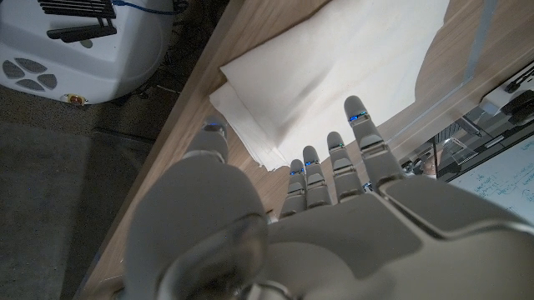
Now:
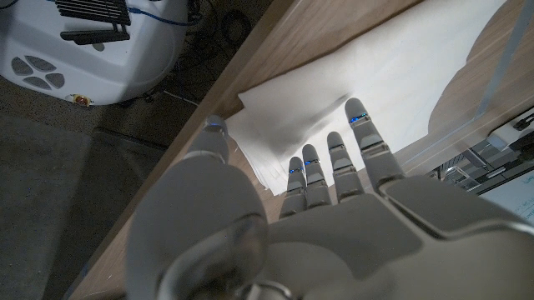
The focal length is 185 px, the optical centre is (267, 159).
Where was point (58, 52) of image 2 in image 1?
[47, 51]
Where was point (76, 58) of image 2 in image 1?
[65, 57]
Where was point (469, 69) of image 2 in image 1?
[450, 30]
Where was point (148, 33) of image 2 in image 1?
[135, 26]
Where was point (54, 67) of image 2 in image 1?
[45, 68]
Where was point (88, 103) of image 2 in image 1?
[83, 102]
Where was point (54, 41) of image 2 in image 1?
[42, 40]
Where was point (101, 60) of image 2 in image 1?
[90, 57]
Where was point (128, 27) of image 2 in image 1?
[113, 21]
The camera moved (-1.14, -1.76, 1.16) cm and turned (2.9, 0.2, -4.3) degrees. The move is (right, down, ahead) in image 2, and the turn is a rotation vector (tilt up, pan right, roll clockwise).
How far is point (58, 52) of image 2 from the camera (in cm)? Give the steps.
Same point in image 1: (47, 51)
Lens distortion: small, but non-square pixels can throw off triangulation
Depth by eye ≈ 49.7 cm
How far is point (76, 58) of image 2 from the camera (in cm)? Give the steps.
Same point in image 1: (65, 57)
Lens distortion: small, but non-square pixels can throw off triangulation
Depth by eye ≈ 52.3 cm
